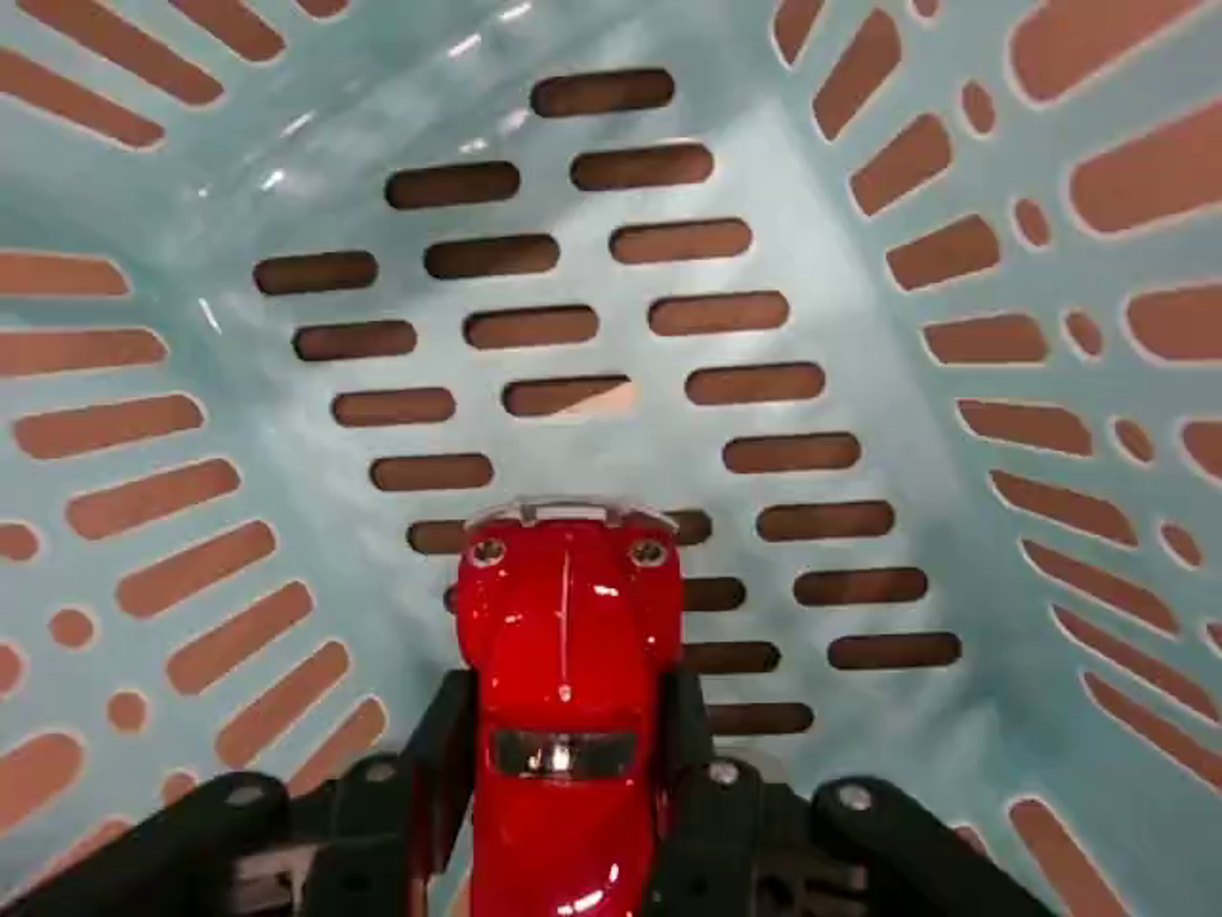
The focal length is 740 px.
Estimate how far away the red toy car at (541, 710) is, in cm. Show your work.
Real span ≈ 3.2 cm
Edge pixels: (476, 710), (659, 710)
Span in the image = 659 - 476 = 183 px
Depth = focal length * real span / span in the image = 740 * 3.2 / 183 = 12.9 cm
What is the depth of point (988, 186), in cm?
12.0
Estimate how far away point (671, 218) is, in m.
0.198
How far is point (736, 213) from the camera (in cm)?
19.6
